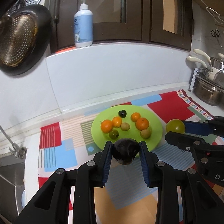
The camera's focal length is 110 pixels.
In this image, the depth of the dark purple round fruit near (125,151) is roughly 10 cm.
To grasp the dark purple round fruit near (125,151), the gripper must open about 3 cm.
